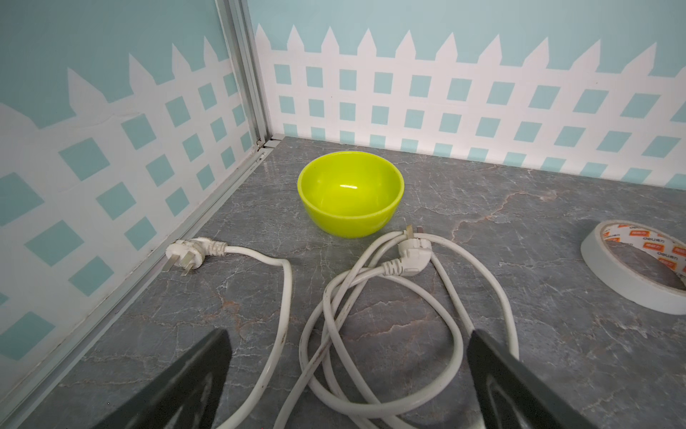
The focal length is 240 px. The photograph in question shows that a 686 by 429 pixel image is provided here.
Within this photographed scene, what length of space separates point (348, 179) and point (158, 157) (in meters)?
0.241

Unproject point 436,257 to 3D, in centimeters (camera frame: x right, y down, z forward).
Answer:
(9.5, 4.8, 25.2)

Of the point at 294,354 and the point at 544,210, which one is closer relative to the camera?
the point at 294,354

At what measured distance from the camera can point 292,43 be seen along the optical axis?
1.263ft

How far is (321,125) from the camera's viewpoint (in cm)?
45.9

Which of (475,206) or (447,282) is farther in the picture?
(475,206)

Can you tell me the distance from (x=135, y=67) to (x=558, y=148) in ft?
1.919

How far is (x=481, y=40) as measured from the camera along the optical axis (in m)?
0.327

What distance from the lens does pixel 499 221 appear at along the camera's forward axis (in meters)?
0.289

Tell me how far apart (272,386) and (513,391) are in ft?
0.521

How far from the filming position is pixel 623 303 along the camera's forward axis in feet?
0.710

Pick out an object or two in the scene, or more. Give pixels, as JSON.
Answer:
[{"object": "coiled white cords", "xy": [371, 335]}]

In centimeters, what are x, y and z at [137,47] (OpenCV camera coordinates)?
(-22.5, -16.1, 25.7)

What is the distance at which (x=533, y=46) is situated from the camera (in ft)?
1.041

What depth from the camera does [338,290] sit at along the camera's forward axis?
206 mm

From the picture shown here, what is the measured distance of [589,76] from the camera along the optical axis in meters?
0.322

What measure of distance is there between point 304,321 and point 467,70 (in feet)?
1.247

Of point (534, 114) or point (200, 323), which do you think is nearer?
point (200, 323)
